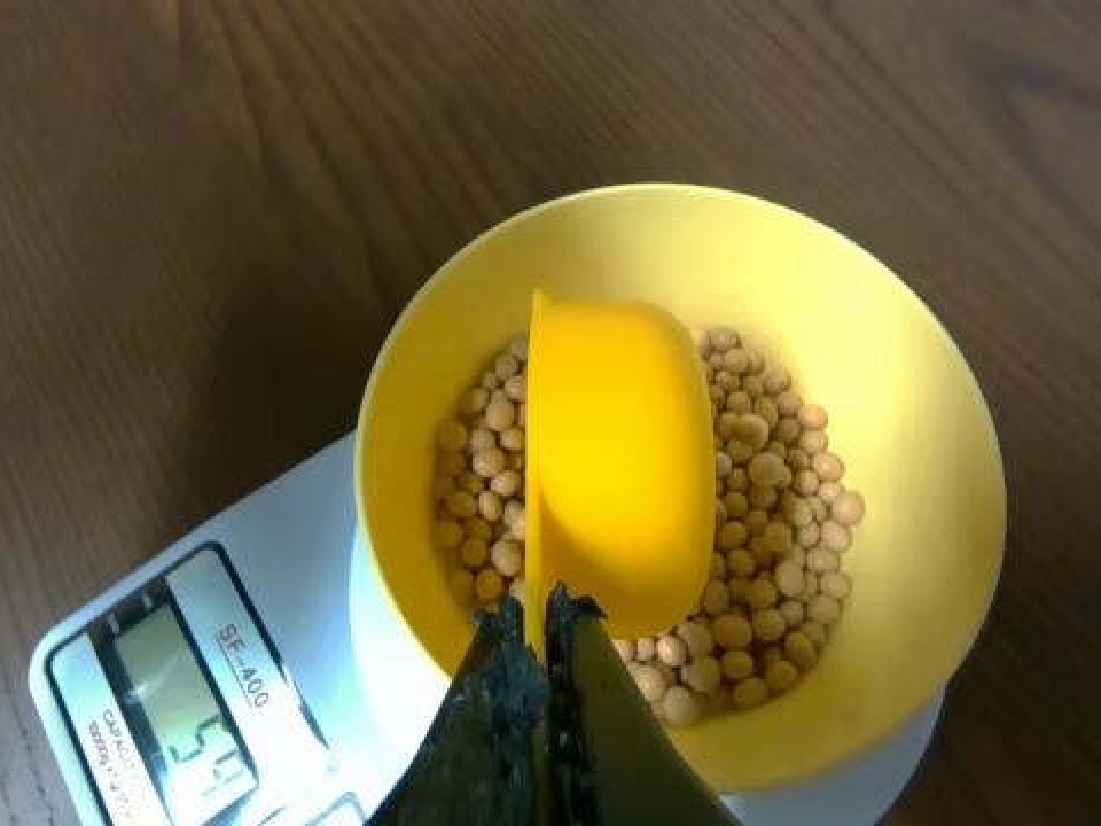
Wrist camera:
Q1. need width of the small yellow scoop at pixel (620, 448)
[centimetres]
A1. Around 2.9 centimetres

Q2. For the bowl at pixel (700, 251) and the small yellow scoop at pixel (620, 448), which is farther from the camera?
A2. The bowl

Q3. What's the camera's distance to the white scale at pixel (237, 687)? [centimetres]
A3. Around 18.6 centimetres

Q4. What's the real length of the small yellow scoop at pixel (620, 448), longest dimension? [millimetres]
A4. Around 54 millimetres

